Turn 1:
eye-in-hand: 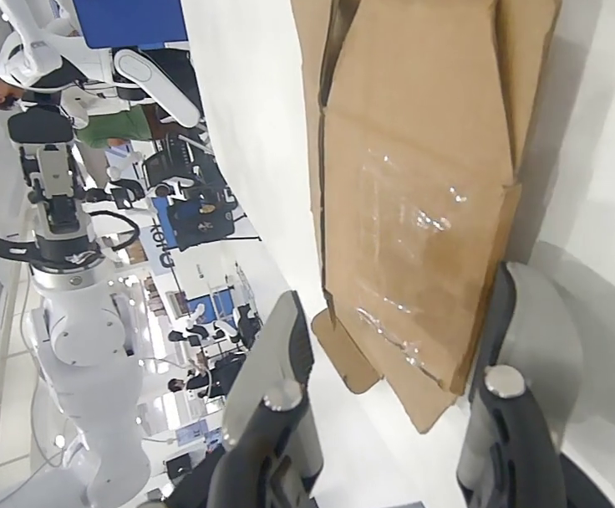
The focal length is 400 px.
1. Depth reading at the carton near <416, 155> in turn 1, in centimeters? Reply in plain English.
Looks like 11.3 cm.
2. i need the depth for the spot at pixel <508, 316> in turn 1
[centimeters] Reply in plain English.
Its depth is about 8.6 cm.
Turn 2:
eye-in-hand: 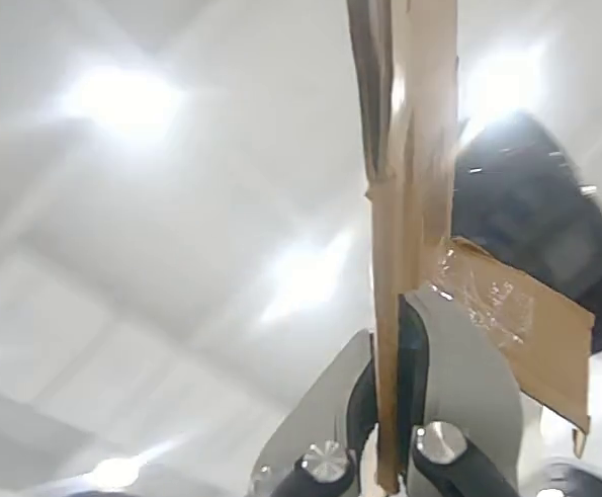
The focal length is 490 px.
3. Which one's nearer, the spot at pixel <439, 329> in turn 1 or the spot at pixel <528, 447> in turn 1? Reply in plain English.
The closer one is the spot at pixel <528, 447> in turn 1.
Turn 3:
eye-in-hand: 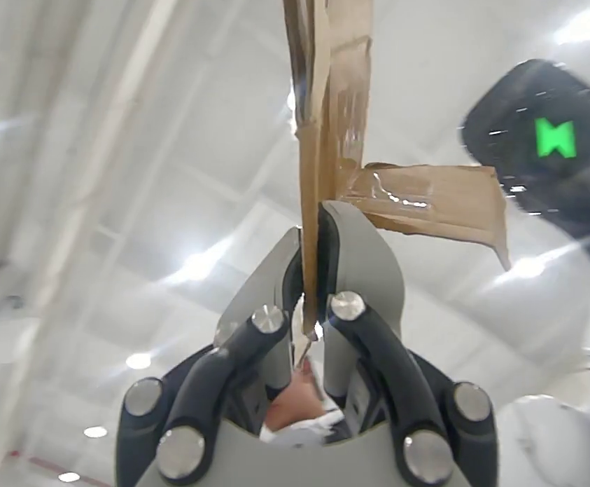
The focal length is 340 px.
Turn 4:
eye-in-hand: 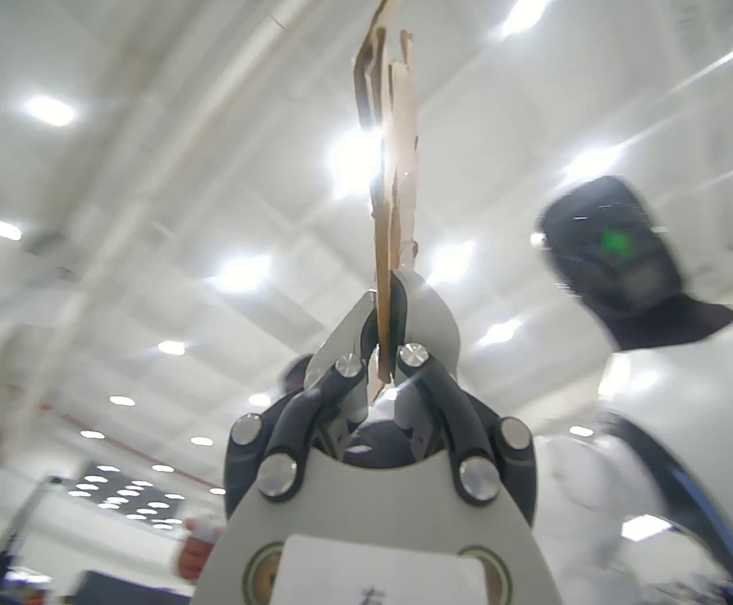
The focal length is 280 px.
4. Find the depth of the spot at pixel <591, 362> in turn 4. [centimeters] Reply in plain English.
493.4 cm, roughly.
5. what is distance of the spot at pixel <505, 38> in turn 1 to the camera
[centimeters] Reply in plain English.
Its depth is about 8.3 cm.
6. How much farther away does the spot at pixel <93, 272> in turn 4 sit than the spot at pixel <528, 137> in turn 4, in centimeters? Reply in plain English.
That's about 75.8 cm.
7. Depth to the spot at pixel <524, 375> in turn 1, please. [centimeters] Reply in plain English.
Close to 7.8 cm.
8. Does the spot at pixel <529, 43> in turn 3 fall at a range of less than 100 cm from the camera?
No.
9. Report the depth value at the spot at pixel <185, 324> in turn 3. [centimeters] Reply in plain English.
I'd say 533.8 cm.
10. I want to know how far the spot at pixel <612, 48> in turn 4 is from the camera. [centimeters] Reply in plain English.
Around 277.6 cm.
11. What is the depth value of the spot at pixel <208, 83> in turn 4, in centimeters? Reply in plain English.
Estimated at 353.9 cm.
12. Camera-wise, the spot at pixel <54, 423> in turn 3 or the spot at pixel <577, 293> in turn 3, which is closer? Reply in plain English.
The spot at pixel <577, 293> in turn 3 sits closer.
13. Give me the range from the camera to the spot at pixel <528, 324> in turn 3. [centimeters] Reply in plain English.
The spot at pixel <528, 324> in turn 3 sits about 469.0 cm away.
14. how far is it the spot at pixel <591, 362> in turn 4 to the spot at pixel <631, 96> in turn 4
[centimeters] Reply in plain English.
Roughly 419.0 cm.
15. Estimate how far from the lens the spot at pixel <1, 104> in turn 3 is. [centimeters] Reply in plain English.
373.0 cm.
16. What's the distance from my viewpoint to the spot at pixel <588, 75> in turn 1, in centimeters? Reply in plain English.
That's 7.9 cm.
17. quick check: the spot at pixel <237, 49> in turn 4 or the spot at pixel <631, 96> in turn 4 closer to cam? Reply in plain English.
The spot at pixel <631, 96> in turn 4 is the nearer one.
